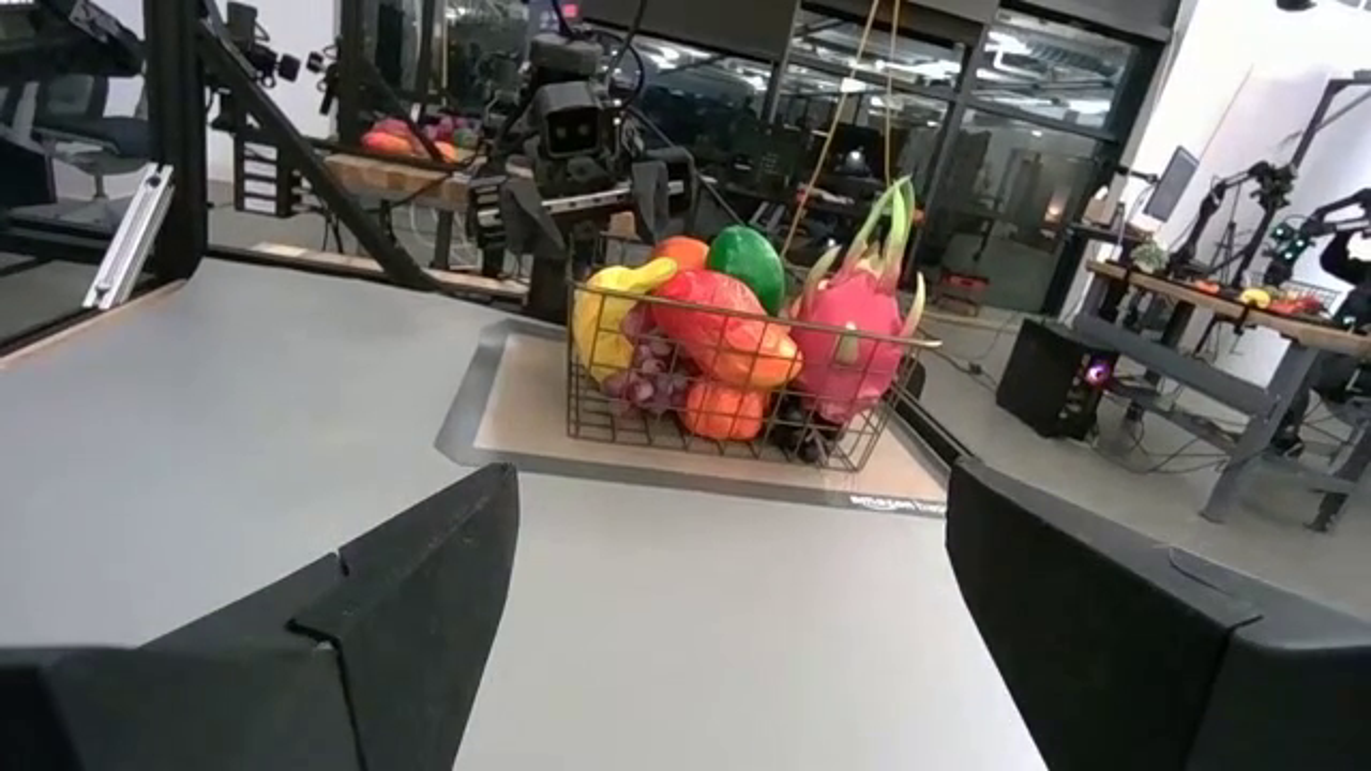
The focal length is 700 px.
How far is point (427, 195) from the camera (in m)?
1.62
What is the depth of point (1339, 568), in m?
2.48
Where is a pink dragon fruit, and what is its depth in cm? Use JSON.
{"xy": [849, 300], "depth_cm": 50.7}
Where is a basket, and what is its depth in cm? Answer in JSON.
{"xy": [759, 425], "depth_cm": 54.1}
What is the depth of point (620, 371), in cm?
50.5
